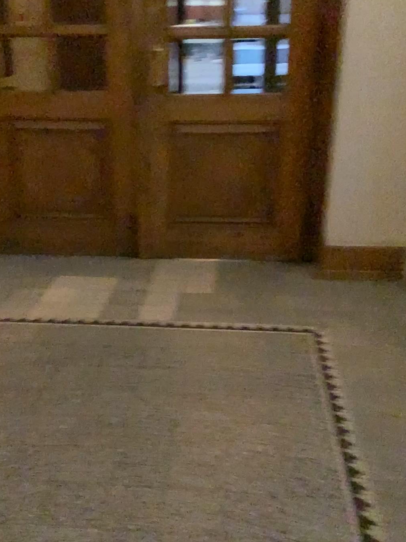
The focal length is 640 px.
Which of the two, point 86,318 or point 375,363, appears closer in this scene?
point 375,363

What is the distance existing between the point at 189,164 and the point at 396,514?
2.59 m

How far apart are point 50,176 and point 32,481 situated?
8.05 feet

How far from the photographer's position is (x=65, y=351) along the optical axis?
3.05 metres

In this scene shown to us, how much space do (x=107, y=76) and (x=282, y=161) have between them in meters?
1.20

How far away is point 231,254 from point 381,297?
3.38 feet

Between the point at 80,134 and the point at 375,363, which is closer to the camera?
the point at 375,363

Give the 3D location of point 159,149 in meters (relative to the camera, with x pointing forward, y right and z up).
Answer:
(4.05, -0.28, 0.77)

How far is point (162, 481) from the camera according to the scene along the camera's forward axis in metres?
2.20

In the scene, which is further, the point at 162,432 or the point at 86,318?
the point at 86,318

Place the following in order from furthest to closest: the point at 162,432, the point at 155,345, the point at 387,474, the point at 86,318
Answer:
1. the point at 86,318
2. the point at 155,345
3. the point at 162,432
4. the point at 387,474

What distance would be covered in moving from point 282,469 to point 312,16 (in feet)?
8.72

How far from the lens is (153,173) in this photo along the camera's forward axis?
411cm

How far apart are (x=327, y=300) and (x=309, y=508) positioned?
173cm

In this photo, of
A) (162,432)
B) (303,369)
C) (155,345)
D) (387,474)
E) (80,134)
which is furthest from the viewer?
(80,134)

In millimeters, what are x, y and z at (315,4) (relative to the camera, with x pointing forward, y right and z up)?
(3725, 650, 1537)

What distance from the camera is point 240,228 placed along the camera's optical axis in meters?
4.21

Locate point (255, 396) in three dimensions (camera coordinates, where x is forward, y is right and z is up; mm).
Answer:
(2707, 222, -531)

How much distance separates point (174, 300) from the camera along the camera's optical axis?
3.63 metres

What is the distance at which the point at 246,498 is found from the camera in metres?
2.12

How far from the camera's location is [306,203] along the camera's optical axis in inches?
164

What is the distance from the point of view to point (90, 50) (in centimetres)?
389

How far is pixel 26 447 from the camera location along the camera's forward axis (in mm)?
2339
